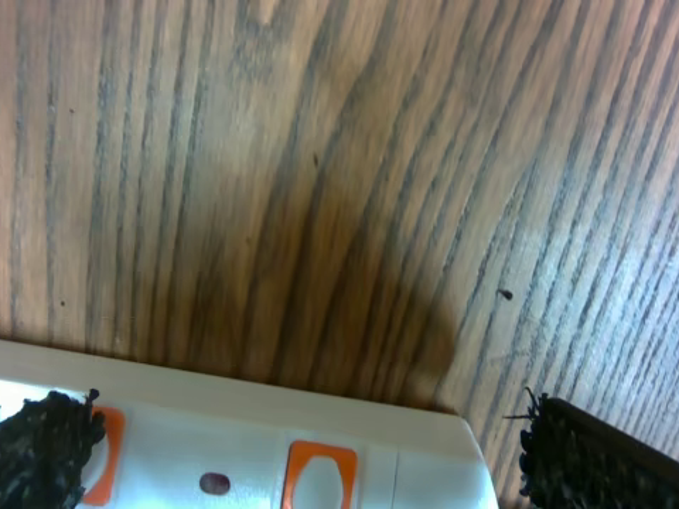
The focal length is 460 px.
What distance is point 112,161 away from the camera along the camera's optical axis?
4.15 inches

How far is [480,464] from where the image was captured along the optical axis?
0.105 meters

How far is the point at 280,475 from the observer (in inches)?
4.00

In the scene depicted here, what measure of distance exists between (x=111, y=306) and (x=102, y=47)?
0.203 feet

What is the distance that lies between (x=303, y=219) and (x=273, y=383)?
0.044 m

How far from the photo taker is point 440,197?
4.26 inches

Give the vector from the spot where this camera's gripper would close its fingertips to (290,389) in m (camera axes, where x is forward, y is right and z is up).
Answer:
(0.023, -0.007, 0.000)

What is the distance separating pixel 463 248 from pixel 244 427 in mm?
66

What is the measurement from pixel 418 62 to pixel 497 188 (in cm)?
3.4

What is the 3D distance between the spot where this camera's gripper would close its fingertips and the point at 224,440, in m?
0.023

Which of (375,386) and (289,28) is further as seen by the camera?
(375,386)

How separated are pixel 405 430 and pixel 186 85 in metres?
0.095

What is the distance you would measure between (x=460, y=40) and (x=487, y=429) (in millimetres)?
97

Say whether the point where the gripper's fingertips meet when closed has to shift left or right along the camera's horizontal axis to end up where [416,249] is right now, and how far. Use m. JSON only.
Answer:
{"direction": "right", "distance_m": 0.024}

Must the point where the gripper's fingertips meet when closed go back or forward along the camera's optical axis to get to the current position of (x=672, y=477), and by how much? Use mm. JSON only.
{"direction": "back", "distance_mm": 30}

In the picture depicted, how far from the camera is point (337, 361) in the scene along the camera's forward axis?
4.66 inches

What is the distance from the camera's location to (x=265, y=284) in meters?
0.113

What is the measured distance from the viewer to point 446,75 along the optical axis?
0.102 metres

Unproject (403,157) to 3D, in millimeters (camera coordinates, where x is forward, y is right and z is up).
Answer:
(106, 15, 22)

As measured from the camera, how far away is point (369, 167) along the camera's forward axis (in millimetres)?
106

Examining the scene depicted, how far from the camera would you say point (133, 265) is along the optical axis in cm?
11.2

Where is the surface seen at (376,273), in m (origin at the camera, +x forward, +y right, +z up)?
(0.113, 0.009, -0.005)

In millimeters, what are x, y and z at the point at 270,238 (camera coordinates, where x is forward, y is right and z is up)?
(110, -17, 4)
